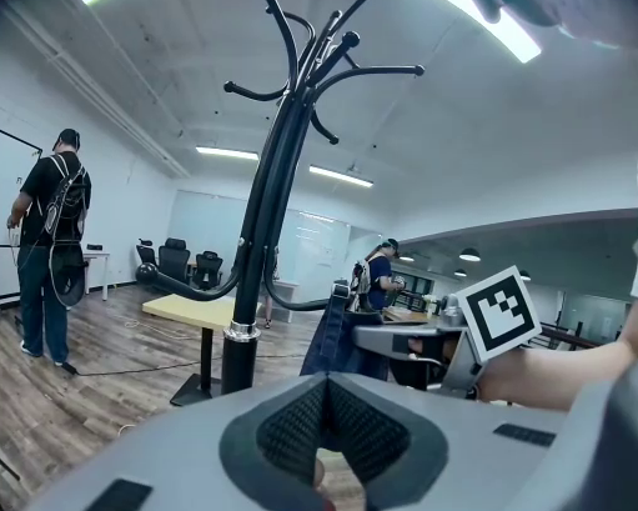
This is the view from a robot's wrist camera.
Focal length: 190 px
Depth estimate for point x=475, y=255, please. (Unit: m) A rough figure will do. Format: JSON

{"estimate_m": 3.4}

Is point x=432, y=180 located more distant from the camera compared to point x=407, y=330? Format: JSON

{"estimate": true}

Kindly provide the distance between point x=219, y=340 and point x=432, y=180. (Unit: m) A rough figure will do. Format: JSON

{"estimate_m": 4.5}

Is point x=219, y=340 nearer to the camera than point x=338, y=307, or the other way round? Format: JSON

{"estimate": "point x=338, y=307"}

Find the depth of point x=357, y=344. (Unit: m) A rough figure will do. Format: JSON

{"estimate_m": 0.2}

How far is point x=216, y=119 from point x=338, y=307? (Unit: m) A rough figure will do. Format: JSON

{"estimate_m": 4.5}

